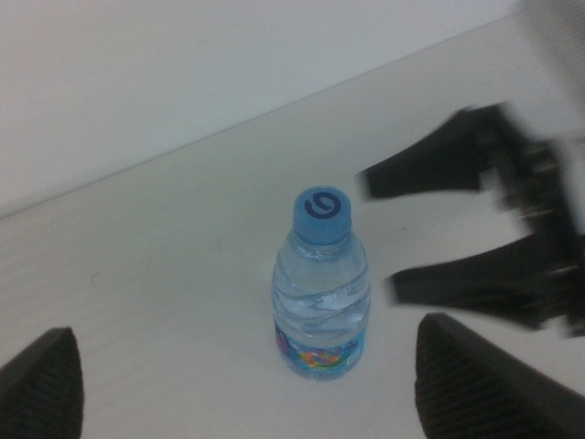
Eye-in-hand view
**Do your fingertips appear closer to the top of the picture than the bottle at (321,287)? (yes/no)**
no

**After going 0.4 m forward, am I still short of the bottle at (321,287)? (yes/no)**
no

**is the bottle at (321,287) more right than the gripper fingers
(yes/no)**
yes

